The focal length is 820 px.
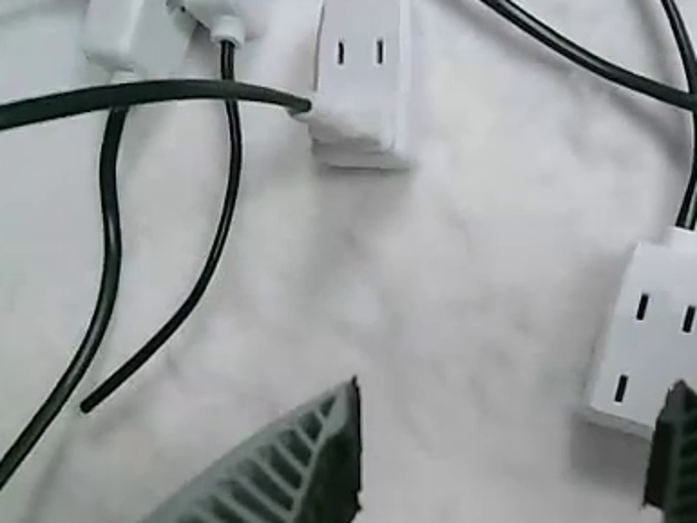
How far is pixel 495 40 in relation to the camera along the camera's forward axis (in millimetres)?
249

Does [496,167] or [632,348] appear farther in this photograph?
[496,167]

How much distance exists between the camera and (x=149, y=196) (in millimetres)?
273

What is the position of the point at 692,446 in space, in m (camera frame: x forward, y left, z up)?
(0.107, -0.046, -0.025)

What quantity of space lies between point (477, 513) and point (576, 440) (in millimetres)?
34

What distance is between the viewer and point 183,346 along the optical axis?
259 mm

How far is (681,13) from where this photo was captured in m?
0.23

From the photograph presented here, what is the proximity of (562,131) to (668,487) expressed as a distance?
15.5 cm

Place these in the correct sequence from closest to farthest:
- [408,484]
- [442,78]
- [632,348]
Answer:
[632,348] → [408,484] → [442,78]

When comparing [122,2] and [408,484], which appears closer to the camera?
[408,484]

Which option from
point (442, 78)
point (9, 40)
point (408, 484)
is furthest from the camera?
point (9, 40)

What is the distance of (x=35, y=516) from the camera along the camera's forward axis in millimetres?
261

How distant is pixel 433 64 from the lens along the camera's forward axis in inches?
9.98

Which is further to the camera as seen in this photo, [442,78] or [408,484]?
[442,78]

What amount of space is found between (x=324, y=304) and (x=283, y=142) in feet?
0.18

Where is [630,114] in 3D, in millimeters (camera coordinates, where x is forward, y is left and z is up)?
(233, -82, 43)

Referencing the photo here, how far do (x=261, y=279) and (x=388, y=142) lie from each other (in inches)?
2.37

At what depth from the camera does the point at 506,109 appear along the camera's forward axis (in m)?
0.24

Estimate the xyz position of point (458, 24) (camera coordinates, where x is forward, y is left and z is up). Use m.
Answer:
(0.254, -0.035, 0.074)

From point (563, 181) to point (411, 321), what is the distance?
0.06 metres

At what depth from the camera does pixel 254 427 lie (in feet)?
0.81

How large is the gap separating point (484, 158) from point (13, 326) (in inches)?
6.39

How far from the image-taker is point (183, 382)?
0.841 ft
